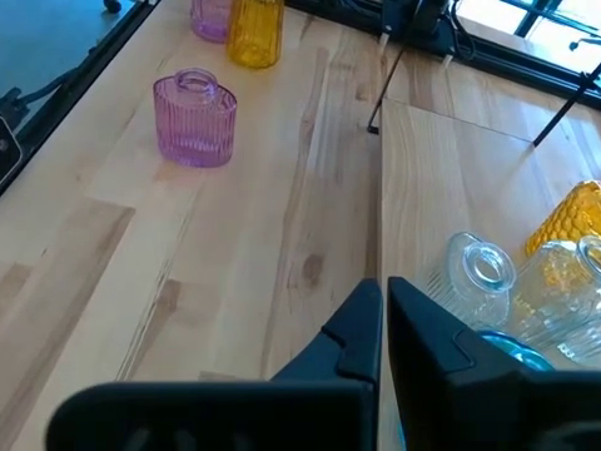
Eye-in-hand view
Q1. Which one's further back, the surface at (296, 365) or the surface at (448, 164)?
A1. The surface at (448, 164)

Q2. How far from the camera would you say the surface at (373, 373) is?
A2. 6.1 centimetres

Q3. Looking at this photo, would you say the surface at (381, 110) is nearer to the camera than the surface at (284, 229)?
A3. No

